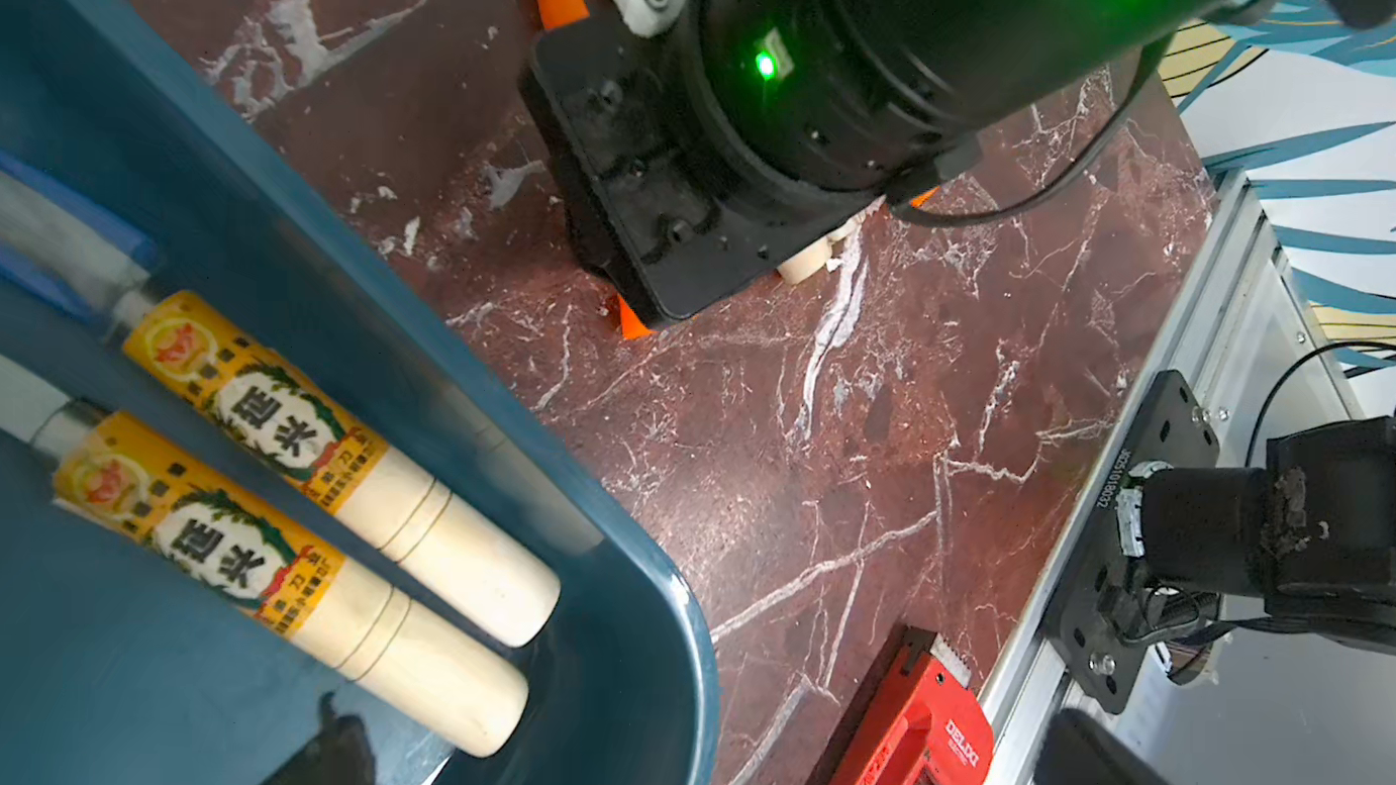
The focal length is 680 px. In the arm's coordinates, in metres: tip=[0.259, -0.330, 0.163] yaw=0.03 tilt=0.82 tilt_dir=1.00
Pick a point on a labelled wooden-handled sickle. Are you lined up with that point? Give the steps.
Labelled wooden-handled sickle: at (240, 385)
Spot straight below the gripper: (492, 611)
Gap right in the picture ≈ -0.065 m
Gap up in the picture ≈ 0.057 m
Picture right, in the arm's axes = (cos(yaw), sin(yaw)) = (cos(0.03), sin(0.03)) = (1.000, 0.030)
Picture up, in the arm's axes = (-sin(yaw), cos(yaw)) = (-0.030, 1.000)
Move = gap right × picture right + gap up × picture up = -0.065 × (1.000, 0.030) + 0.057 × (-0.030, 1.000) = (-0.067, 0.055) m
Target = tip + move = (0.259, -0.330) + (-0.067, 0.055) = (0.192, -0.275) m
Length of the move = √((-0.067)² + 0.055²) = 0.087 m
Lined up (within 0.02 m)? 0.087 ≥ 0.02, so no
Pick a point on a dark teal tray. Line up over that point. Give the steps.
Dark teal tray: at (12, 713)
Spot straight below the gripper: (492, 611)
Gap right in the picture ≈ -0.103 m
Gap up in the picture ≈ -0.015 m
Picture right, in the arm's axes = (cos(yaw), sin(yaw)) = (cos(0.03), sin(0.03)) = (1.000, 0.030)
Picture up, in the arm's axes = (-sin(yaw), cos(yaw)) = (-0.030, 1.000)
Move = gap right × picture right + gap up × picture up = -0.103 × (1.000, 0.030) + (-0.015) × (-0.030, 1.000) = (-0.103, -0.018) m
Target = tip + move = (0.259, -0.330) + (-0.103, -0.018) = (0.156, -0.348) m
Length of the move = √((-0.103)² + (-0.018)²) = 0.105 m
Already lined up (within 0.02 m)? 0.105 ≥ 0.02, so no
